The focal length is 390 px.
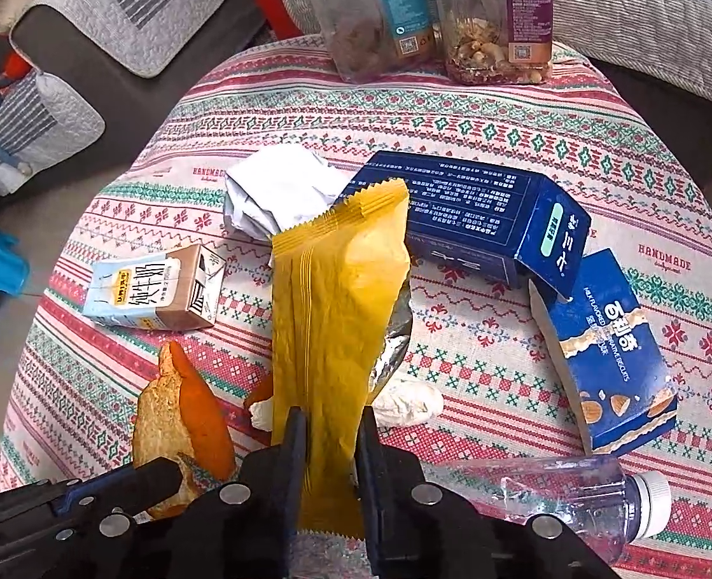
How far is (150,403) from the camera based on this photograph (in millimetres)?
162

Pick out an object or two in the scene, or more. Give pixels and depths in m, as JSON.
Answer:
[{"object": "tissue", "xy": [406, 400], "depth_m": 0.174}, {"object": "tablecloth", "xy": [492, 125], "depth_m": 0.259}, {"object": "yellow wrapper", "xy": [333, 314], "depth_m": 0.119}]

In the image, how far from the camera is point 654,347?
0.16m

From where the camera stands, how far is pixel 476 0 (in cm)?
22.5

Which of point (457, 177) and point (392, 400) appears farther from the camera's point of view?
point (457, 177)

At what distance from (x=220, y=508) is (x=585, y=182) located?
273 mm

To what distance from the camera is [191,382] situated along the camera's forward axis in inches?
6.94

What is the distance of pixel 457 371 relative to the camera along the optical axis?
0.656 feet

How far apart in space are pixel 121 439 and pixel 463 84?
395 millimetres

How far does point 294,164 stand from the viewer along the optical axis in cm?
21.6

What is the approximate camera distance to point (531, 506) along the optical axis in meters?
0.12

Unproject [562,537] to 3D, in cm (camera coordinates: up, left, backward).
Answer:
(-4.9, -4.3, -6.0)

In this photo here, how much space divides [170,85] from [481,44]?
0.71 metres

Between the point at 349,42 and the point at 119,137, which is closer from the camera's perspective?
the point at 349,42

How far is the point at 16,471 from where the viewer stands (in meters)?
0.25

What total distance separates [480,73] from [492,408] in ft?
0.86

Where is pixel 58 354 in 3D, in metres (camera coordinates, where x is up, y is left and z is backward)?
(-0.055, 0.282, -0.290)

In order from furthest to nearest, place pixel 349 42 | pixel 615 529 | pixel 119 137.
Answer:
pixel 119 137 → pixel 349 42 → pixel 615 529
